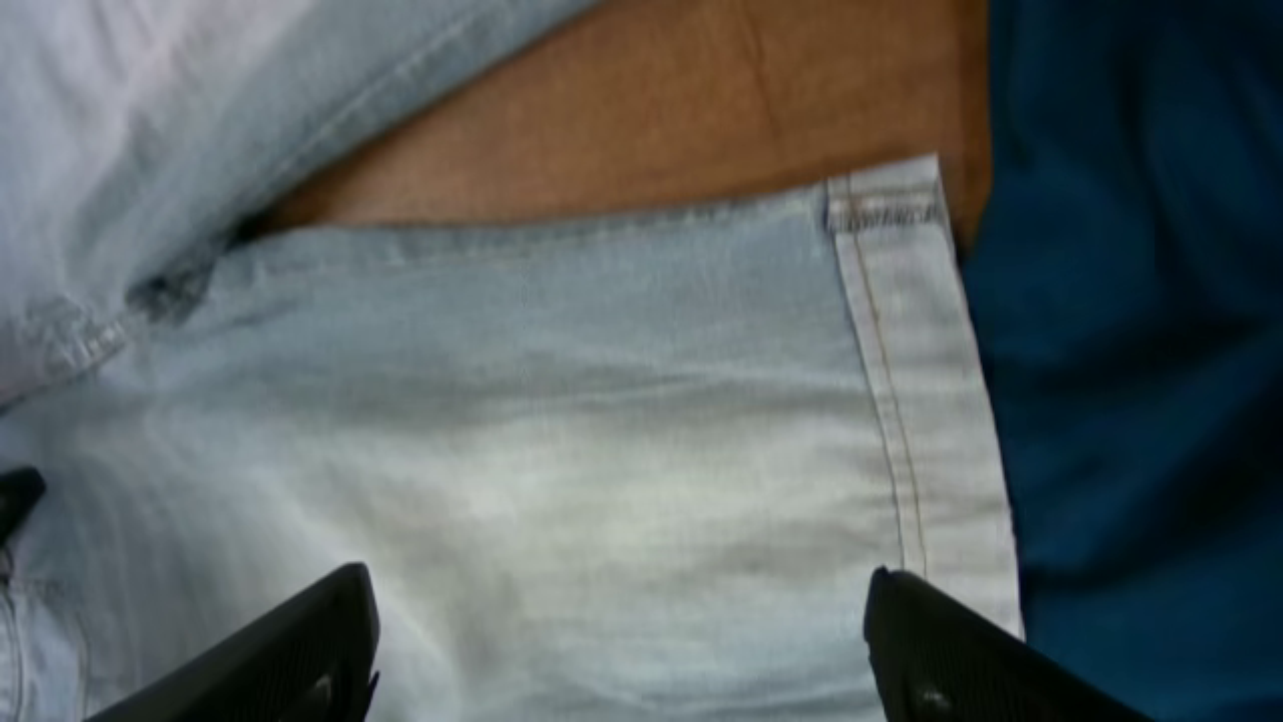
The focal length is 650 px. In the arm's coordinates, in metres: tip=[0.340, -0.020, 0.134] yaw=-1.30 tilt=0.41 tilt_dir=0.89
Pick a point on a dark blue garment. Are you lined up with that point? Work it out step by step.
Dark blue garment: pixel (1125, 269)
Going straight down, the gripper lands at: (735, 417)
Gap right in the image ≈ 0.116 m
Gap up in the image ≈ 0.052 m
Image right, in the arm's axes = (cos(yaw), sin(yaw)) = (cos(-1.30), sin(-1.30)) = (0.267, -0.964)
Image up, in the arm's axes = (-sin(yaw), cos(yaw)) = (0.964, 0.267)
Move = gap right × image right + gap up × image up = 0.116 × (0.267, -0.964) + 0.052 × (0.964, 0.267) = (0.081, -0.098) m
Target = tip + move = (0.340, -0.020) + (0.081, -0.098) = (0.421, -0.118) m
Length of the move = √(0.081² + (-0.098)²) = 0.127 m
Lined up (within 0.02 m)? 0.127 ≥ 0.02, so no
